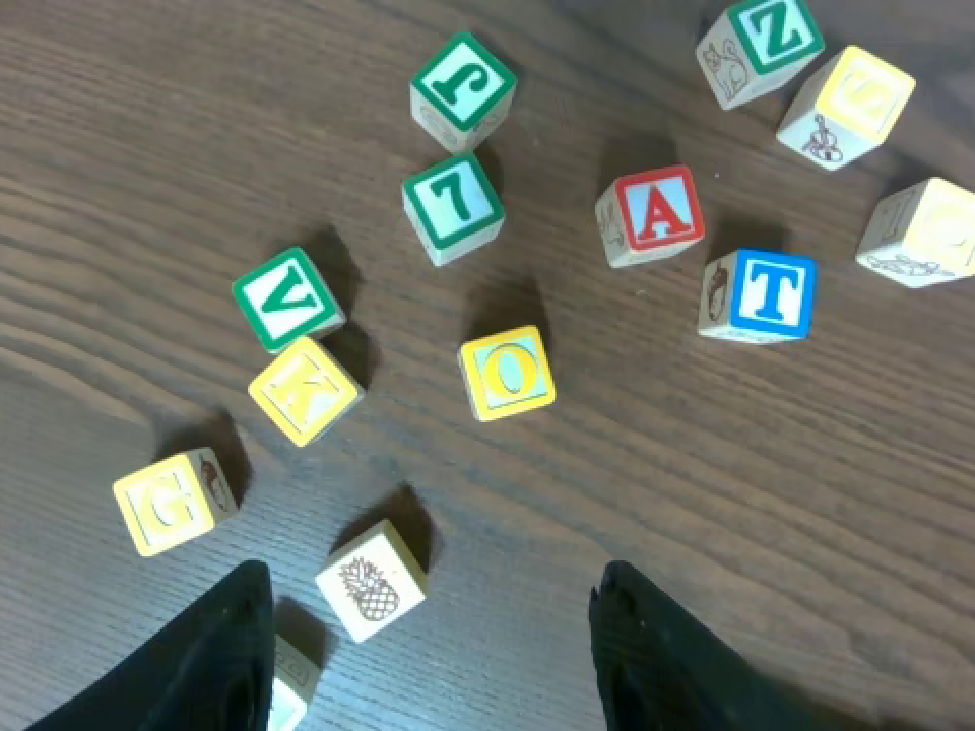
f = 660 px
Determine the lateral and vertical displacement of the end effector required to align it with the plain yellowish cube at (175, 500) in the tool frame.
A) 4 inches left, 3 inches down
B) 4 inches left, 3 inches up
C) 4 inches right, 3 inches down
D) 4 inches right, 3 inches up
A)
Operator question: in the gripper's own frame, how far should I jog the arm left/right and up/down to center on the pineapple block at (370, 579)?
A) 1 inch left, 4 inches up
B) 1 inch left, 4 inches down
B)
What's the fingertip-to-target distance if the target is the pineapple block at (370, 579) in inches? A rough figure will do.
6 inches
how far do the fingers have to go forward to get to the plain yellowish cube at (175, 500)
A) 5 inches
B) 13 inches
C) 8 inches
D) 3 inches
A)
